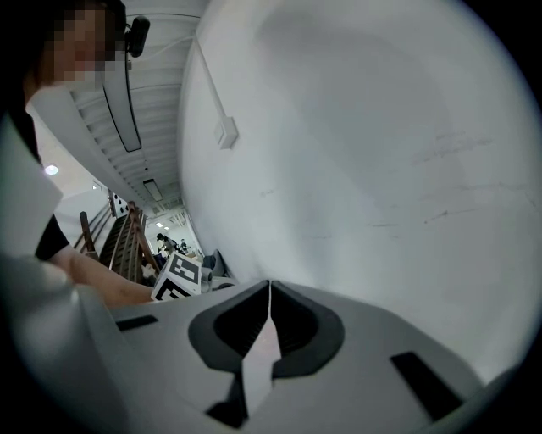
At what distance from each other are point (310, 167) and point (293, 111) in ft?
0.410

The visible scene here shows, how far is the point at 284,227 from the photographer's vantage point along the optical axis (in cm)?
37.5

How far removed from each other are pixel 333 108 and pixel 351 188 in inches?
5.63

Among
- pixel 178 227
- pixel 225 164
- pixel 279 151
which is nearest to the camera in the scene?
pixel 279 151

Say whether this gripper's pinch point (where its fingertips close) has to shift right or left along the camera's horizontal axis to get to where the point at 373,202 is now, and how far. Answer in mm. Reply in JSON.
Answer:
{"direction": "right", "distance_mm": 176}

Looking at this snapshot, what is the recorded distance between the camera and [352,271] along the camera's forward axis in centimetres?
24.9

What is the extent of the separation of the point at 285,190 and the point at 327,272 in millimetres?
243

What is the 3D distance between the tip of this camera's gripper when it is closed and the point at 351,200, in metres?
0.200

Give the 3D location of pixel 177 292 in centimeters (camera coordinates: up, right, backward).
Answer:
(-11.8, -14.5, -15.2)

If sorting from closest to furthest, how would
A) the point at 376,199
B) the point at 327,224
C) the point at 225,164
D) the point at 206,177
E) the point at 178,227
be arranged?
the point at 376,199 → the point at 327,224 → the point at 225,164 → the point at 206,177 → the point at 178,227

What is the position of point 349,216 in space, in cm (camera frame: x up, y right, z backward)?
(-0.1, 14.8, -22.2)

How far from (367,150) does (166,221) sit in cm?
658.8

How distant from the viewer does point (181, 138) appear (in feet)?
3.823

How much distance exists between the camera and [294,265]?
0.405m

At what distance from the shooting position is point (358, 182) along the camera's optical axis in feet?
0.619

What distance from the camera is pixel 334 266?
0.935 ft

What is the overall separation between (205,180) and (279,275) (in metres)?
0.788

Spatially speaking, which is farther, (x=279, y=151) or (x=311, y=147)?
(x=279, y=151)

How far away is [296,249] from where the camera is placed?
14.52 inches

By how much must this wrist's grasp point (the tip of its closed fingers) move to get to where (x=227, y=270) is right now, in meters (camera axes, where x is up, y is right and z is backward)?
(-0.601, -0.523, -1.310)

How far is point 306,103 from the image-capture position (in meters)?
0.194

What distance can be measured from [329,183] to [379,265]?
0.193 m

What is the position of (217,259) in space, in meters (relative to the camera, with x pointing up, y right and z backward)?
(-0.475, -0.592, -1.291)

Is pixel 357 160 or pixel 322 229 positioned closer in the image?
pixel 357 160

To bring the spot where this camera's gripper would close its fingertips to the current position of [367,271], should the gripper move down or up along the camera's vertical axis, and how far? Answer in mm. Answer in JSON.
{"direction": "down", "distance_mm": 64}

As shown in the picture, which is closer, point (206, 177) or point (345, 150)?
point (345, 150)

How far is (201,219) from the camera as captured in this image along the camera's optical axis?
1.533 metres
